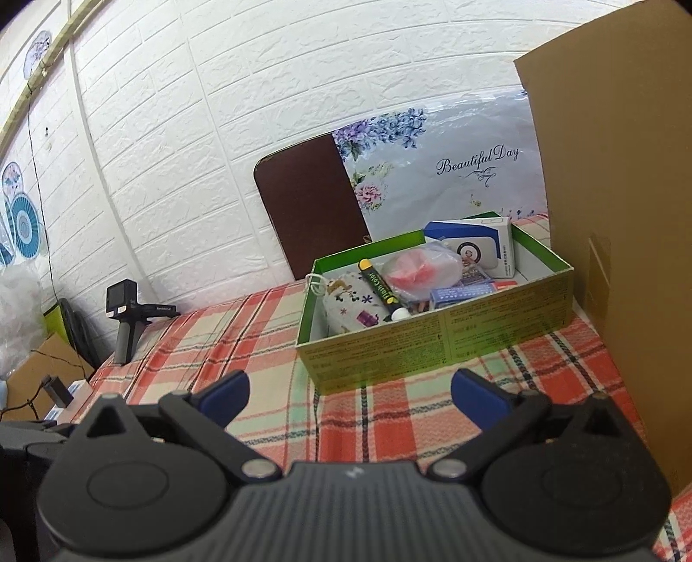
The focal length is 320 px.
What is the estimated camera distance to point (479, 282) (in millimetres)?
324

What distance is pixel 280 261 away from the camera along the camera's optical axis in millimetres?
636

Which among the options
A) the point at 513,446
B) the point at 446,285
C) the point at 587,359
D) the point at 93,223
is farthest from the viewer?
the point at 93,223

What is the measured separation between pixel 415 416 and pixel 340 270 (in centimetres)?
25.7

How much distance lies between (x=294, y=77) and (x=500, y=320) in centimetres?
52.1

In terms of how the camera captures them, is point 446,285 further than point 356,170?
No

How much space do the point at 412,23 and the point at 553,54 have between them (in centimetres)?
39.4

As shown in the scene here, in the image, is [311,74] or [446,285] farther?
[311,74]

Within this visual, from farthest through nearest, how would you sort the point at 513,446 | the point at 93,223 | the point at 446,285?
the point at 93,223
the point at 446,285
the point at 513,446

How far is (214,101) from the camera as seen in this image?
48.7 centimetres

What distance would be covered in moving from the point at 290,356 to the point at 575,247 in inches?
13.92

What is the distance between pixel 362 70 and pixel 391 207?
0.862 ft

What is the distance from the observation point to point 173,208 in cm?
58.4

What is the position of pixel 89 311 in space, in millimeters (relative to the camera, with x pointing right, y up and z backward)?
(-774, -38, -703)

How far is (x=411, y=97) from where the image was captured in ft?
1.601

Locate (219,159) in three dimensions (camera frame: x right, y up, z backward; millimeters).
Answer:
(-260, 267, -541)

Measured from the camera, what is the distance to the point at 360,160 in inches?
20.49

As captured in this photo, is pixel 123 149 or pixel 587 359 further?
pixel 123 149

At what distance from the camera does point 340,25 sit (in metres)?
0.425

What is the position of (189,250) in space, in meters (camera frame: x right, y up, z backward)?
(-0.358, 0.103, -0.627)

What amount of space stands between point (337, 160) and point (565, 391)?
488mm

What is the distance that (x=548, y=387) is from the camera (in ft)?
0.741

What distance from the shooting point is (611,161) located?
0.515ft
